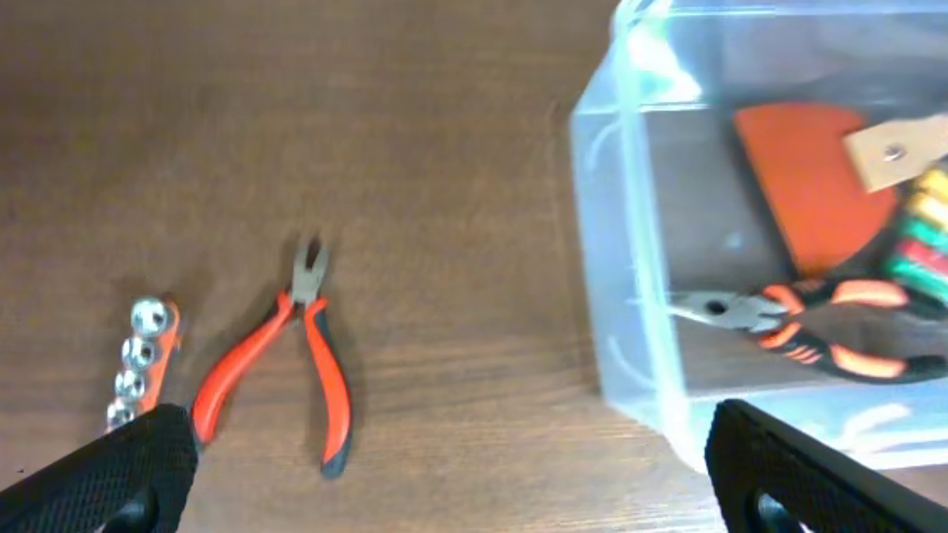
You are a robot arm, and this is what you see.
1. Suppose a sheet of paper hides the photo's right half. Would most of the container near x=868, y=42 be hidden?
yes
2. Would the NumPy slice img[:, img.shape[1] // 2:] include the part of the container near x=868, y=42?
yes
